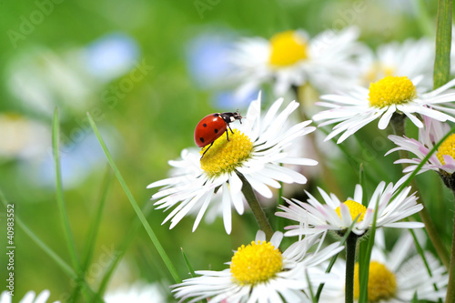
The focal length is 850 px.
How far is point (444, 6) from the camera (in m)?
0.123
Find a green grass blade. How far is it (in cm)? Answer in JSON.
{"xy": [136, 206], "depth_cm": 11.4}
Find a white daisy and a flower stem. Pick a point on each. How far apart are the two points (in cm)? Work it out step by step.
White daisy: at (233, 164), depth ≈ 11.8 cm
Flower stem: at (424, 212), depth ≈ 11.6 cm
Difference in the image plane ≈ 2.7 cm
Depth difference = 11.8 - 11.6 = 0.2 cm
Straight-line distance = √(difference in the image plane² + depth difference²) = √(2.7² + 0.2²) = 2.7 cm
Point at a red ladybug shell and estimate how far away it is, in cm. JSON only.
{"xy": [209, 129], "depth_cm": 12.3}
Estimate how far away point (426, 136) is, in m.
0.113
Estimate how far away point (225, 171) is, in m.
0.118
